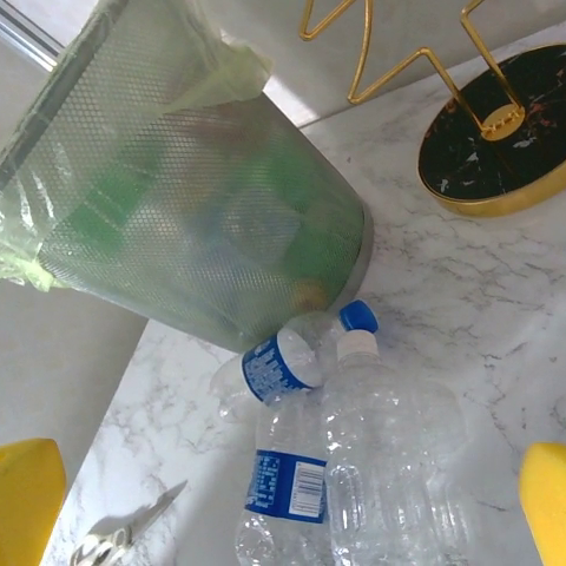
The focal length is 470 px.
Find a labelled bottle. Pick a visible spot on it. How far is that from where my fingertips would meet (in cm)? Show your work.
Where the fingertips would meet: at (291, 465), depth ≈ 9.3 cm
Labelled bottle: at (295, 359), depth ≈ 37.1 cm
Forward = object depth - fingertip depth = 37.1 - 9.3 = 27.8 cm
Right of the fingertips ≈ 0.5 cm
Down from the fingertips ≈ 2.2 cm
Straight-line distance = √(forward² + right² + down²) = √(27.8² + 0.5² + 2.2²) = 27.9 cm
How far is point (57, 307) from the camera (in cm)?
70.2
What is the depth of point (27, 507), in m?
0.082
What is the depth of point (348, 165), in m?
0.535
